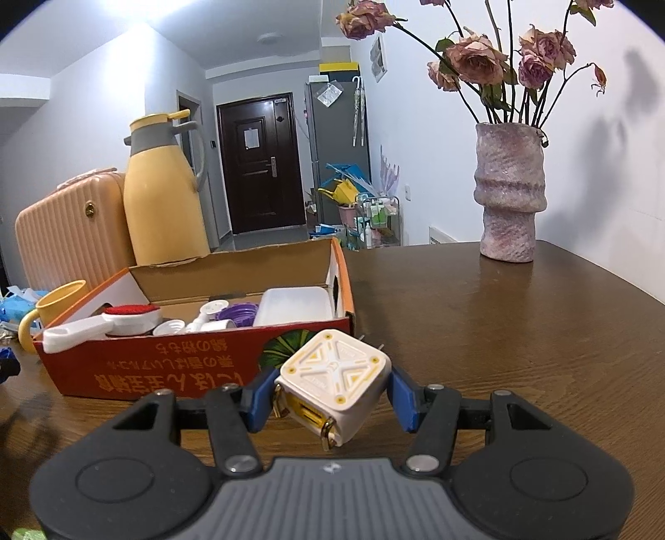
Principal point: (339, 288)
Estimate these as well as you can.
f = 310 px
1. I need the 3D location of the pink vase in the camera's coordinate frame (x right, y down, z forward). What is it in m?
(0.279, -0.202, 0.404)
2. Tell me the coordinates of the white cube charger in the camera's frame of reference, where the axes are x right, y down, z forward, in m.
(-0.001, 0.033, 0.119)
